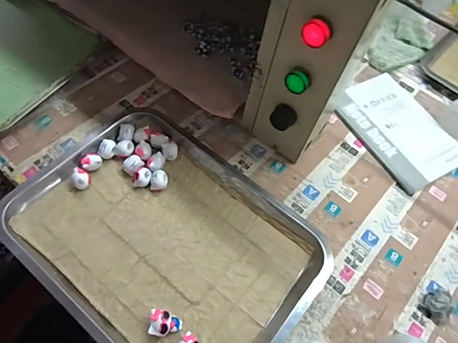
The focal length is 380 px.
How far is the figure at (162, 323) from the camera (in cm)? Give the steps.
Endpoints: (149, 323), (181, 323)
Actual size ~ 3.5 cm
Size in pixels = 181 - 149 = 32 px
Distance = focal length * actual size / size in pixels = 380 * 3.5 / 32 = 41.6 cm
